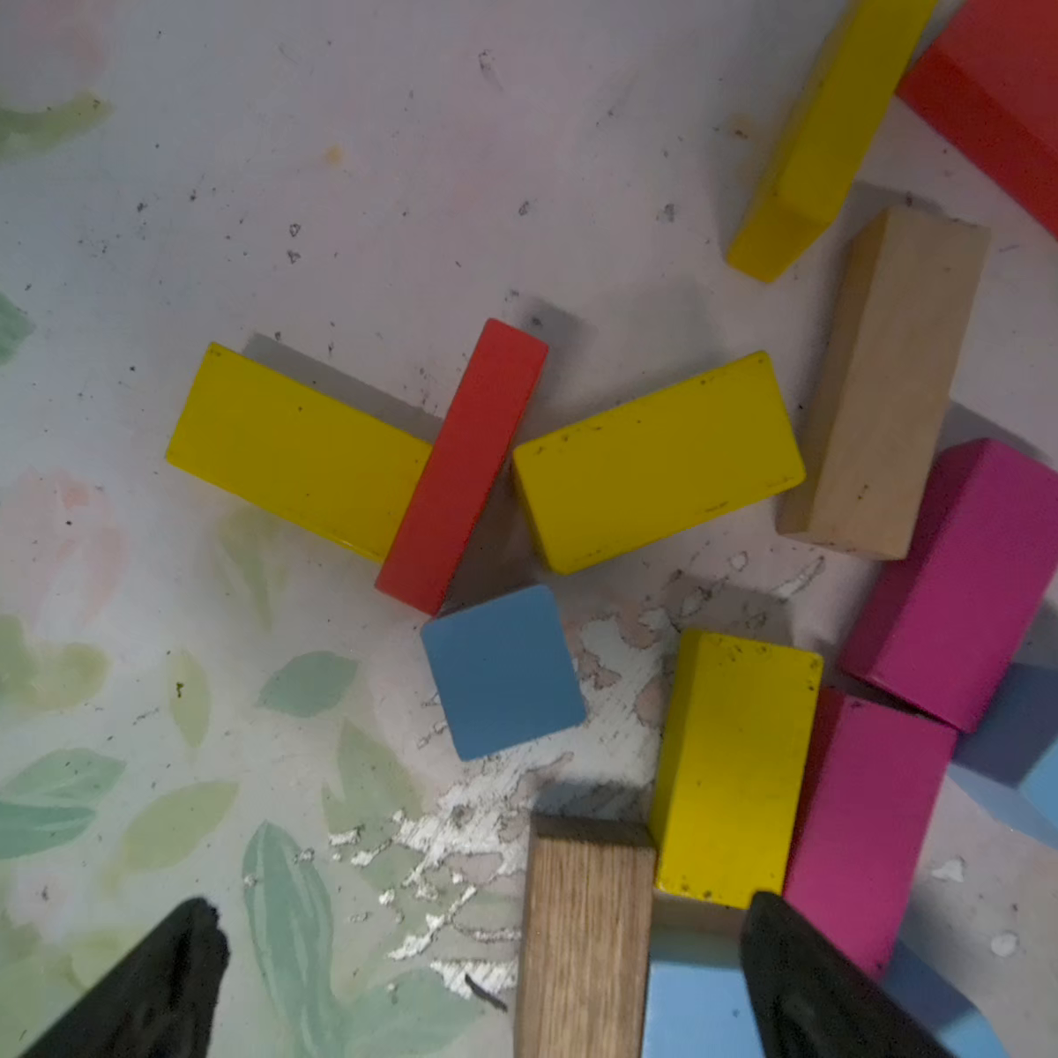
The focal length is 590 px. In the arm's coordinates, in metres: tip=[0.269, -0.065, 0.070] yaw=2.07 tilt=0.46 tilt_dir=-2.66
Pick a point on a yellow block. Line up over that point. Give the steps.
Yellow block: pixel (306, 457)
Where the gripper would land: (476, 768)
Gap right in the image: about -0.040 m
Gap up in the image: about 0.074 m
Image right, in the arm's axes = (cos(yaw), sin(yaw)) = (cos(2.07), sin(2.07)) = (-0.479, 0.878)
Image up, in the arm's axes = (-sin(yaw), cos(yaw)) = (-0.878, -0.479)
Move = gap right * image right + gap up * image up = -0.040 * (-0.479, 0.878) + 0.074 * (-0.878, -0.479) = (-0.046, -0.071) m
Goal = tip + move = (0.269, -0.065) + (-0.046, -0.071) = (0.223, -0.136) m
Distance to move = sqrt((-0.046)^2 + (-0.071)^2) = 0.085 m
Lined up to begin with (within 0.02 m)? 0.085 >= 0.02, so no
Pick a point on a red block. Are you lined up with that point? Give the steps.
Red block: pixel (471, 450)
Where the gripper would land: (476, 768)
Gap right in the image: about -0.001 m
Gap up in the image: about 0.073 m
Image right, in the arm's axes = (cos(yaw), sin(yaw)) = (cos(2.07), sin(2.07)) = (-0.479, 0.878)
Image up, in the arm's axes = (-sin(yaw), cos(yaw)) = (-0.878, -0.479)
Move = gap right * image right + gap up * image up = -0.001 * (-0.479, 0.878) + 0.073 * (-0.878, -0.479) = (-0.064, -0.036) m
Goal = tip + move = (0.269, -0.065) + (-0.064, -0.036) = (0.205, -0.101) m
Distance to move = sqrt((-0.064)^2 + (-0.036)^2) = 0.073 m
Lined up (within 0.02 m)? 0.073 >= 0.02, so no
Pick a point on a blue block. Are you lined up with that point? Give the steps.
Blue block: pixel (500, 659)
Where the gripper would land: (476, 768)
Gap right in the image: about 0.006 m
Gap up in the image: about 0.031 m
Image right, in the arm's axes = (cos(yaw), sin(yaw)) = (cos(2.07), sin(2.07)) = (-0.479, 0.878)
Image up, in the arm's axes = (-sin(yaw), cos(yaw)) = (-0.878, -0.479)
Move = gap right * image right + gap up * image up = 0.006 * (-0.479, 0.878) + 0.031 * (-0.878, -0.479) = (-0.030, -0.010) m
Goal = tip + move = (0.269, -0.065) + (-0.030, -0.010) = (0.239, -0.075) m
Distance to move = sqrt((-0.030)^2 + (-0.010)^2) = 0.032 m
Lined up (within 0.02 m)? 0.032 >= 0.02, so no
